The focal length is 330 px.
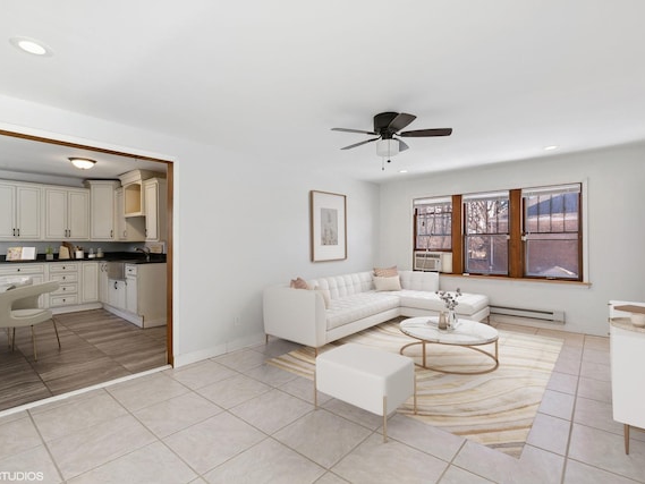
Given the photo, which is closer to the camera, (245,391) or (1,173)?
(245,391)

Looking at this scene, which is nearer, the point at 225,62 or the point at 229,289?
the point at 225,62

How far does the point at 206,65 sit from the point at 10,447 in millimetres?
2875

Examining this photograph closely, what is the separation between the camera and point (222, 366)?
3.66m

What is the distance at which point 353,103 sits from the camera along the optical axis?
288 cm

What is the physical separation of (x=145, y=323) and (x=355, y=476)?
4366 mm

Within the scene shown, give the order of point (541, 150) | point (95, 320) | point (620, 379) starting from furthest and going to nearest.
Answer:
point (95, 320) → point (541, 150) → point (620, 379)

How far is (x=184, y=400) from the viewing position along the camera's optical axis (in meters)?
2.87

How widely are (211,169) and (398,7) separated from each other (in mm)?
2914

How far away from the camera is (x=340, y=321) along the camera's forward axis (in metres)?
4.21

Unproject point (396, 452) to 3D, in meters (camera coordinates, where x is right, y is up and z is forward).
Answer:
(0.48, -1.37, 2.17)

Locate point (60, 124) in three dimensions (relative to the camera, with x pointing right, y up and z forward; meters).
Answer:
(-2.32, 1.04, 2.90)

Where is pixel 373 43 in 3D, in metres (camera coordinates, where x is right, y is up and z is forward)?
(0.30, 1.19, 2.01)

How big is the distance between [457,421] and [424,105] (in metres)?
2.59

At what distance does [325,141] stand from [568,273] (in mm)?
4120

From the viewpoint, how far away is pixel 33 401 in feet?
9.11

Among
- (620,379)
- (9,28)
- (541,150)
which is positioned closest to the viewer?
(9,28)

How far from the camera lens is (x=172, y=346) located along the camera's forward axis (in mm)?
3633

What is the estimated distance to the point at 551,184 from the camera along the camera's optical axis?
4993 mm

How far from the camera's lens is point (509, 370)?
3.52m

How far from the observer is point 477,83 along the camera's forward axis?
2.54 metres

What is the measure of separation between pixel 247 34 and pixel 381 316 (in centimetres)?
404

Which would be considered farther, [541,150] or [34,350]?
[541,150]
